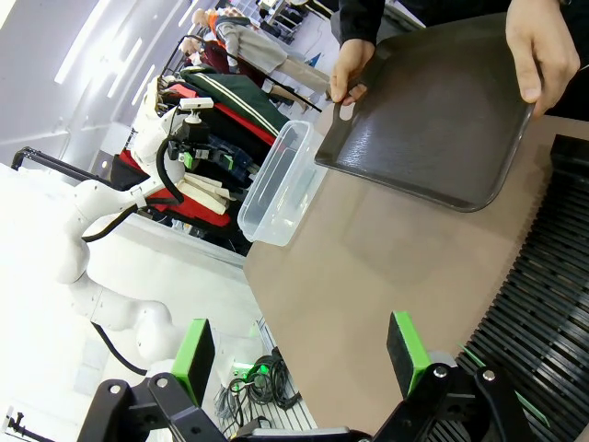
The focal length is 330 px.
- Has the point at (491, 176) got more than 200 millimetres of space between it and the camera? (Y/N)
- Y
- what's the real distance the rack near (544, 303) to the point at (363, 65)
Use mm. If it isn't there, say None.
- 517 millimetres
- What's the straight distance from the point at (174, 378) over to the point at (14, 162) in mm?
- 2414 millimetres
